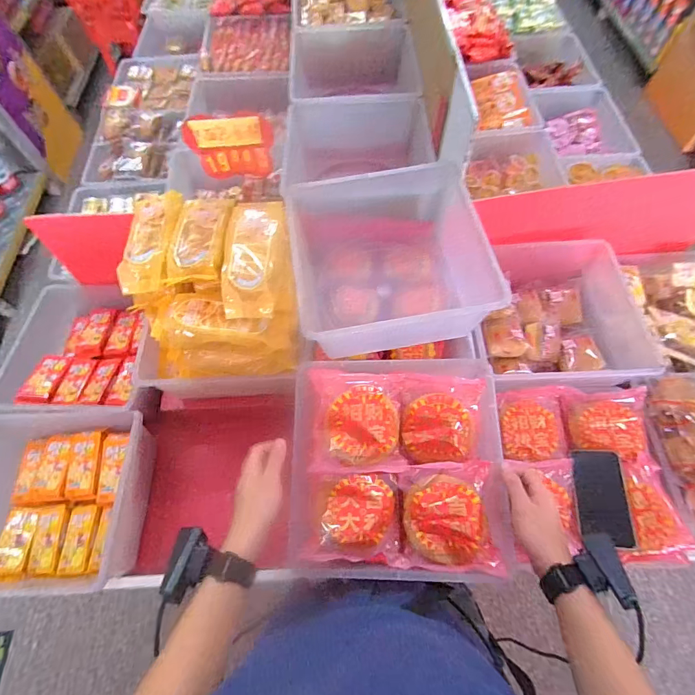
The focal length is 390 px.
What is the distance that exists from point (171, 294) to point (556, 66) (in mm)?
1448

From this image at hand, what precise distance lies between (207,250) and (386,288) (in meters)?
0.321

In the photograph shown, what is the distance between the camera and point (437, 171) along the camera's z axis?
69.0 centimetres

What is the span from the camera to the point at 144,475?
31.01 inches

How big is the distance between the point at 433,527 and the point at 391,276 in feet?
1.451

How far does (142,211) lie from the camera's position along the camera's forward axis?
0.690 meters

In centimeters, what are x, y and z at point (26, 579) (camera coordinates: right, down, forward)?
(-57.1, 41.2, 68.6)

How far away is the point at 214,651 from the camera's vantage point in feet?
1.225

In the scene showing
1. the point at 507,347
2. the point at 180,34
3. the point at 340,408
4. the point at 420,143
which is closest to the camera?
the point at 340,408

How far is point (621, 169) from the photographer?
102.5 centimetres

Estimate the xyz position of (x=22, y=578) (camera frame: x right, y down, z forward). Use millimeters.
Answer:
(-578, 411, 686)

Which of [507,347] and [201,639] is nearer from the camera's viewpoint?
[201,639]

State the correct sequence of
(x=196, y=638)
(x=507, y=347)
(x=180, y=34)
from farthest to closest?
1. (x=180, y=34)
2. (x=507, y=347)
3. (x=196, y=638)

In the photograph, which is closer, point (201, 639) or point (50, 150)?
point (201, 639)

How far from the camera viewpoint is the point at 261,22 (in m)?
1.161

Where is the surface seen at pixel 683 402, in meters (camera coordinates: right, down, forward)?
(0.584, 0.095, 0.671)

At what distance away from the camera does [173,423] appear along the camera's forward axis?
80.7 cm

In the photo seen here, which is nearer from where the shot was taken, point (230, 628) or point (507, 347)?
point (230, 628)

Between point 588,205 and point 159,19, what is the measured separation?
5.213 feet

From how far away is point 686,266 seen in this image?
0.804 metres

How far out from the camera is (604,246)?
760 millimetres

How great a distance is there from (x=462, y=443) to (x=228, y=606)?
35.3 cm

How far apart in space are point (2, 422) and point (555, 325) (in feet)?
3.613
